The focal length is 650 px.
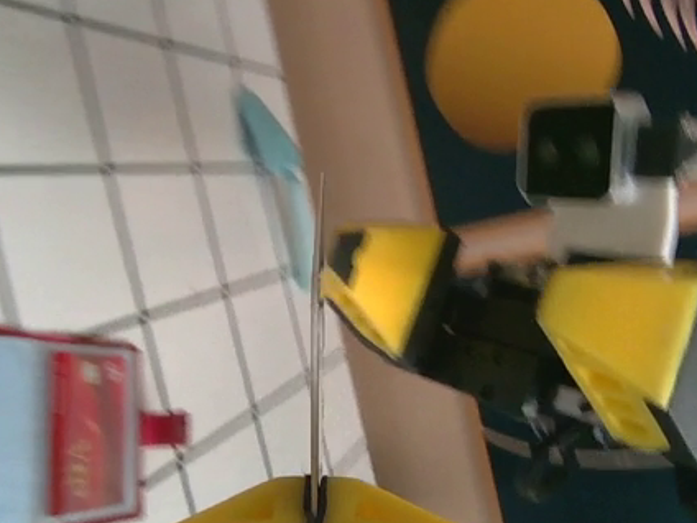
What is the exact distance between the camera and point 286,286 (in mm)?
604

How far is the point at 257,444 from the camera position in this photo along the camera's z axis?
1.679 feet

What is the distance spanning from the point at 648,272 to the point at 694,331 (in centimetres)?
1.9

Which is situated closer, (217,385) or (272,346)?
(217,385)

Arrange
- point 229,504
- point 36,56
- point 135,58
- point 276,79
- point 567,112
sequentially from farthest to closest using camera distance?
1. point 276,79
2. point 135,58
3. point 36,56
4. point 567,112
5. point 229,504

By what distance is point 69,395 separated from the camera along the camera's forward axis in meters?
0.341

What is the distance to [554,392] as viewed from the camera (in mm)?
258

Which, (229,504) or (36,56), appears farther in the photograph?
(36,56)

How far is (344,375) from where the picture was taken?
2.232 feet

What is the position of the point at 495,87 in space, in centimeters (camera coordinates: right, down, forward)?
(14.9, -17.6, 67.6)

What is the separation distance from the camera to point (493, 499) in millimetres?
718

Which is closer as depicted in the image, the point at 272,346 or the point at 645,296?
the point at 645,296

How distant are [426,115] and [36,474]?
1.717 ft

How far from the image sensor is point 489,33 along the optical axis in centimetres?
67.2

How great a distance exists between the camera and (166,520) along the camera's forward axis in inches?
15.86

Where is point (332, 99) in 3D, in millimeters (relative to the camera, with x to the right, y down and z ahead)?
(-18, -180, 728)

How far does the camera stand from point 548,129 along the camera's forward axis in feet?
0.878

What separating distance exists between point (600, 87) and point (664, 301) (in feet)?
1.741

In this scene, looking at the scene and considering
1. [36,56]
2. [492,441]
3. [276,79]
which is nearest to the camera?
[36,56]

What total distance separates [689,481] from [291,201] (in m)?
0.415

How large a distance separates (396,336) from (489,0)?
1.672 feet

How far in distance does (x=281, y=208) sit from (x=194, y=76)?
151mm

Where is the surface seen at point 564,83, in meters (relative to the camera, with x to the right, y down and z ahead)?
(0.211, -0.175, 0.655)
